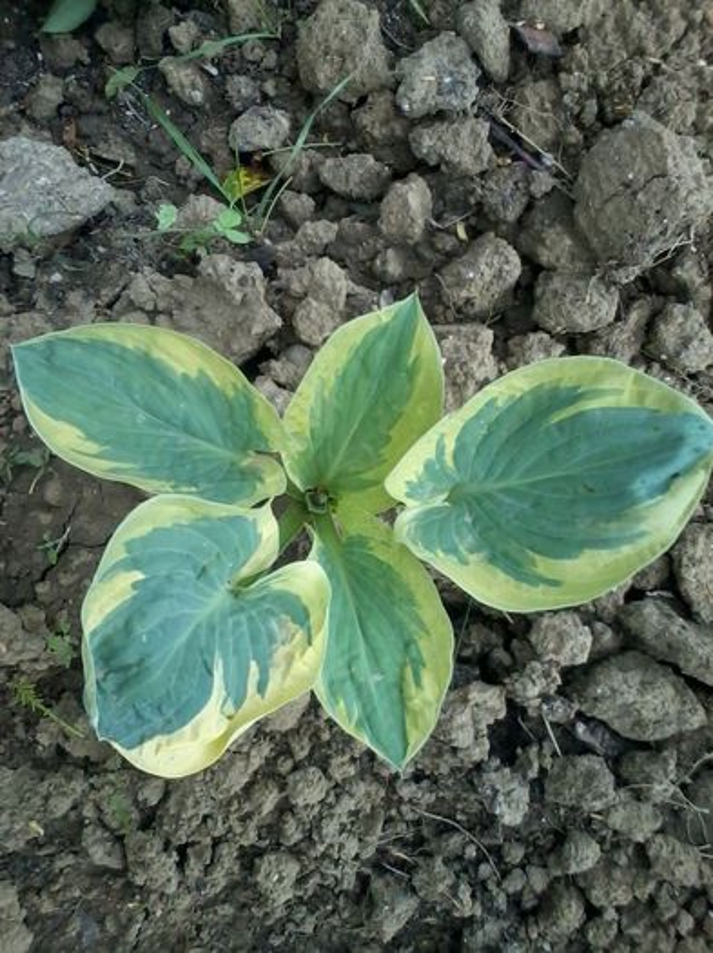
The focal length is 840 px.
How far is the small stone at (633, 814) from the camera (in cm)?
35.9
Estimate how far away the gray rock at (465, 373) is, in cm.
35.6
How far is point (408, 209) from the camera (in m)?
0.376
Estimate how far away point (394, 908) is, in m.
0.358
